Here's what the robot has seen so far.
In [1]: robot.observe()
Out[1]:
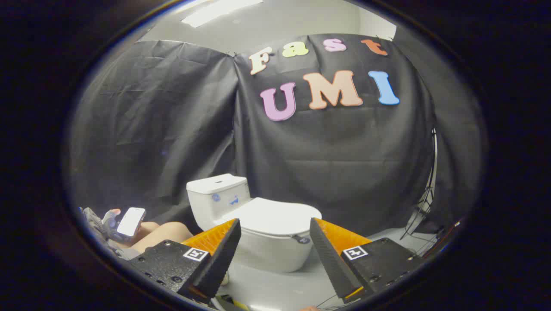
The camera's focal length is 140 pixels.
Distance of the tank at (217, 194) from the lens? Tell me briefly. Approximately 638 millimeters.
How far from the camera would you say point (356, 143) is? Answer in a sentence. The depth is 726 millimeters.
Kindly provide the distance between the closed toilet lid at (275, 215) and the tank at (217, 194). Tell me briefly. Close to 319 millimeters.
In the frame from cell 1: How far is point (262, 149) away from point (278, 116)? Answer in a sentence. The distance is about 299 millimeters.
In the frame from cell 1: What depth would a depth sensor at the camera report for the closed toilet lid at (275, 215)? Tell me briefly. 644 millimeters.
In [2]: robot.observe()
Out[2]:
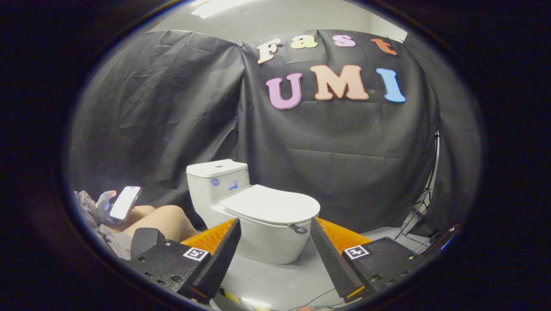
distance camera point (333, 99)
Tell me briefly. 756 millimeters from the camera.
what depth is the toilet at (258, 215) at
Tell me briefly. About 527 millimeters from the camera.
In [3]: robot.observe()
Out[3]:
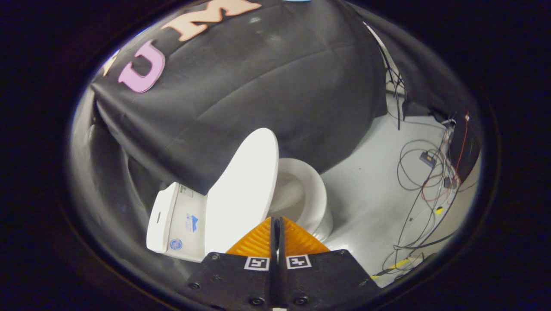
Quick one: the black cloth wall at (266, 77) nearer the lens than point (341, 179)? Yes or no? yes
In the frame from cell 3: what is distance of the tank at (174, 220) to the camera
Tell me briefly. About 324 millimeters.
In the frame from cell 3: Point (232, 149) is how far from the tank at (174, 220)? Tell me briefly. Approximately 424 millimeters.
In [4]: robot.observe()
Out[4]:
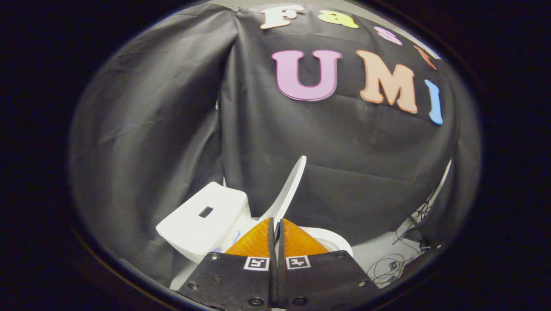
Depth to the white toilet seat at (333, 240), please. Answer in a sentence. I'd estimate 478 millimeters.
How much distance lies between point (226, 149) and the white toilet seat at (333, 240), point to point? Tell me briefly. Approximately 722 millimeters.
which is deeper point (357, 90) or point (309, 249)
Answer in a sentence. Point (357, 90) lies farther out.
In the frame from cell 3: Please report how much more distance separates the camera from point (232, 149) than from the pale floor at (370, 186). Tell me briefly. About 117 millimeters further away.
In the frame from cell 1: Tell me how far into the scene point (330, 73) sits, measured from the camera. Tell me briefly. Around 751 millimeters.
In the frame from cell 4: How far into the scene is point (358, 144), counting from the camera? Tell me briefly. 552 millimeters from the camera.
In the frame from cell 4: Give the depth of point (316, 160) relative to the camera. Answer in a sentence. It's roughly 624 millimeters from the lens.
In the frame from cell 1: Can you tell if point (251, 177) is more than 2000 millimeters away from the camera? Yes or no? no
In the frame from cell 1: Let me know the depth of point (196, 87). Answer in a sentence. Its depth is about 847 millimeters.
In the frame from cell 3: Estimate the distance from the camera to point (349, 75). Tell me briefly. Around 409 millimeters.
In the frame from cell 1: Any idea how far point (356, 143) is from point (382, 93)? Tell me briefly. approx 455 millimeters
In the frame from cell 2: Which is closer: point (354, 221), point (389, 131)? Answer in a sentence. Point (389, 131) is closest.
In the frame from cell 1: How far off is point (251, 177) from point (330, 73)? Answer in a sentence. They're about 1075 millimeters apart.
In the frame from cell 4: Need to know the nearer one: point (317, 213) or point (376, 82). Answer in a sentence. Point (376, 82) is the nearer one.
